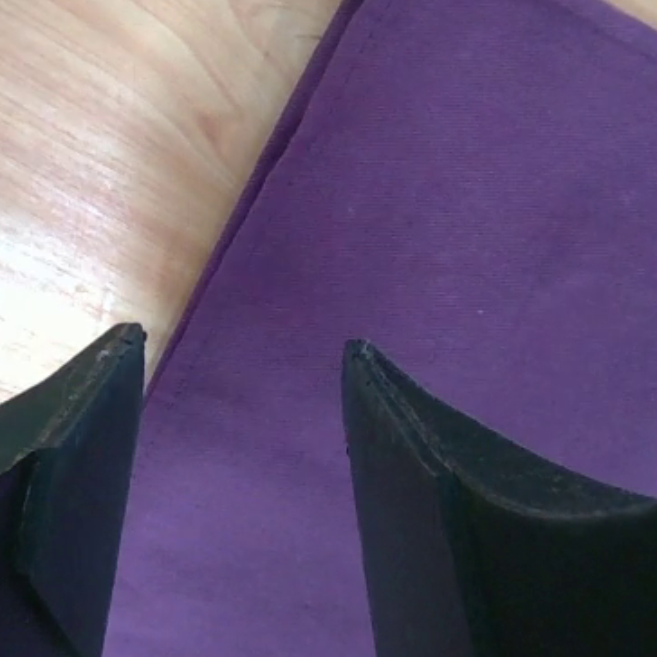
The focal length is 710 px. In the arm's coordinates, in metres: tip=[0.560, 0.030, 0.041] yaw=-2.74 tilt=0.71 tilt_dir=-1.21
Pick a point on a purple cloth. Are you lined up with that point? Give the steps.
Purple cloth: pixel (508, 188)
Going straight down, the gripper lands at: (239, 329)
Offset right in the picture ≈ 0.060 m
Offset up in the picture ≈ 0.034 m
Picture right, in the arm's axes = (cos(yaw), sin(yaw)) = (cos(-2.74), sin(-2.74)) = (-0.920, -0.391)
Picture up, in the arm's axes = (-sin(yaw), cos(yaw)) = (0.391, -0.920)
Move = offset right × picture right + offset up × picture up = 0.060 × (-0.920, -0.391) + 0.034 × (0.391, -0.920) = (-0.042, -0.055) m
Target = tip + move = (0.560, 0.030) + (-0.042, -0.055) = (0.518, -0.025) m
Length of the move = √((-0.042)² + (-0.055)²) = 0.069 m
Lined up (within 0.02 m)? 0.069 ≥ 0.02, so no
